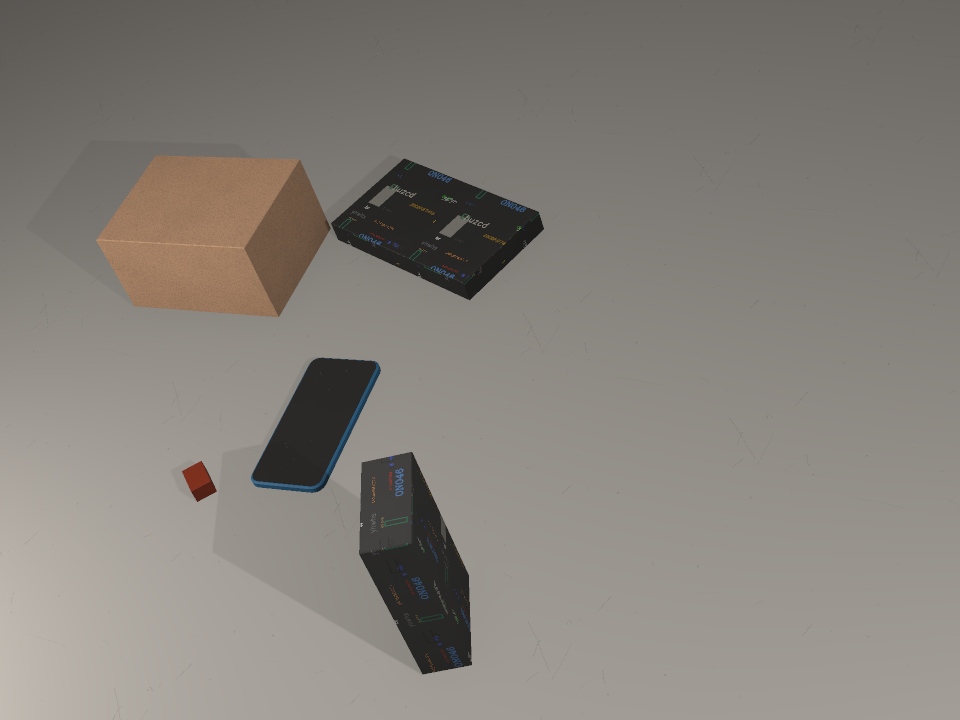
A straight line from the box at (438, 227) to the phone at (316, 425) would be 0.8 ft long.
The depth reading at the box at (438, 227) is 5.4 ft.
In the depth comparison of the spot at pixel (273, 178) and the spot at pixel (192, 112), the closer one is the spot at pixel (273, 178).
